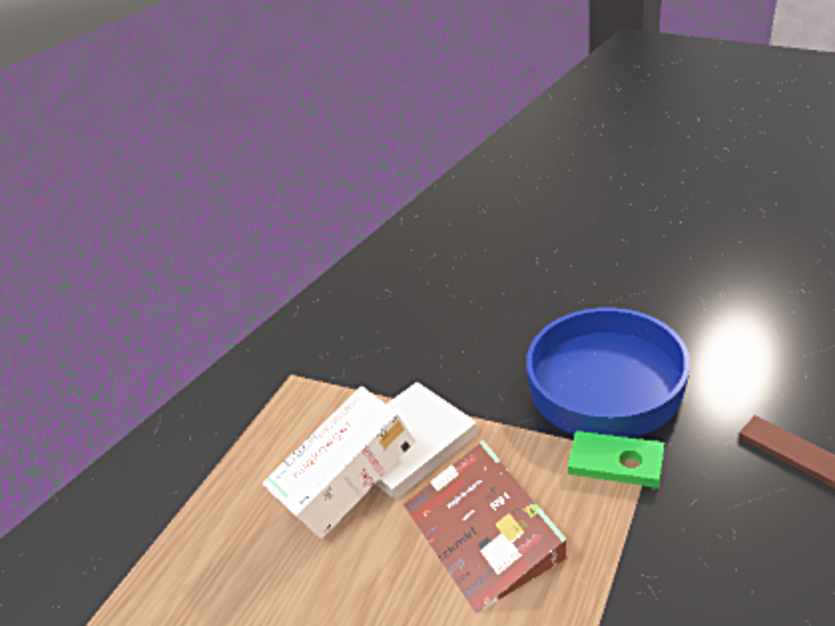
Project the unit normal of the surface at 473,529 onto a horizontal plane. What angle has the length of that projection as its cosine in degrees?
72
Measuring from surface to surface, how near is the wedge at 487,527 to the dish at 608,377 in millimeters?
61
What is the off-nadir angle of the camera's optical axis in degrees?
52
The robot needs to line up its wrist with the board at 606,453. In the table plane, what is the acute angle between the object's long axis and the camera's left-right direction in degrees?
19
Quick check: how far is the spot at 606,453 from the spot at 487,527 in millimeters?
107
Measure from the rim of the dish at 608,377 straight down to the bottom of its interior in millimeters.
24
